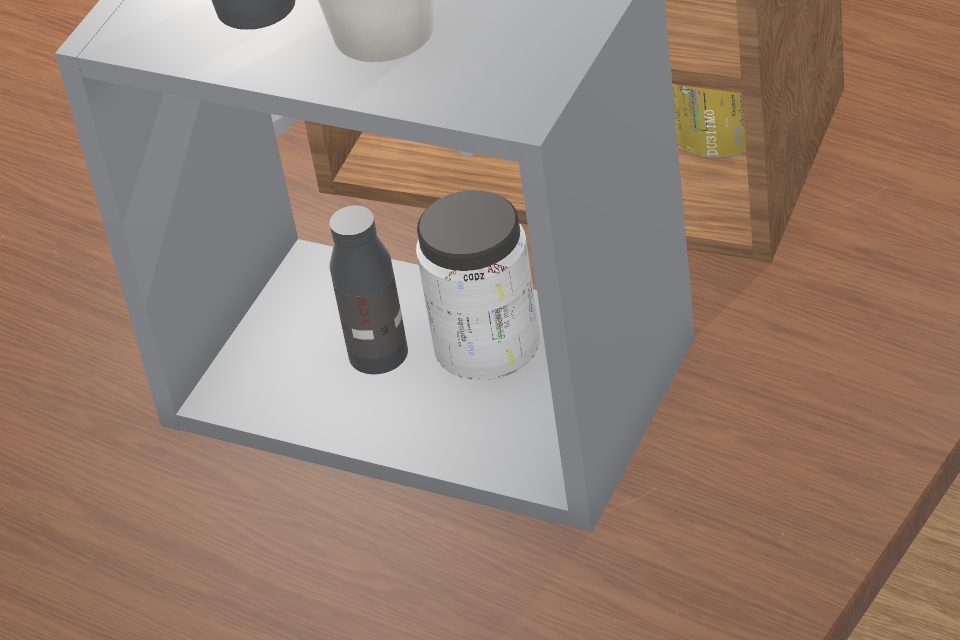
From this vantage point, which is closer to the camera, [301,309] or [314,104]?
[314,104]

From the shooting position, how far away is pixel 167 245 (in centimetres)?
181.6

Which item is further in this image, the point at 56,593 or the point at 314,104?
the point at 56,593

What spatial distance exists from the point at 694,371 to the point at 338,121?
1.257 ft

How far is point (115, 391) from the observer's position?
1923 mm

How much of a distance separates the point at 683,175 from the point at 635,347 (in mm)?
261

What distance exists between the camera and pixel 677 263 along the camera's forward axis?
71.72 inches

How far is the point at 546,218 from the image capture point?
1.586 meters

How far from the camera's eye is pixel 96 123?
66.95 inches

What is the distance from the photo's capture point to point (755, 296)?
1.916 m

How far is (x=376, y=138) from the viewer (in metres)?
2.074

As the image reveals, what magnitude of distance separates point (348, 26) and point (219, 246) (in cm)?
32.3

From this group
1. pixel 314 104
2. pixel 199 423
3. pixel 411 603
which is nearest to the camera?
pixel 314 104

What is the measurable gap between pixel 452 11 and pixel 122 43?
20.5 cm

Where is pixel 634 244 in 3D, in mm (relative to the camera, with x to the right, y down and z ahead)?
(99, -48, 1733)

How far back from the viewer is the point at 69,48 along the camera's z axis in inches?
65.75

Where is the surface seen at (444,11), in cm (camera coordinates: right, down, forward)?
(-2.2, -18.8, 165.3)
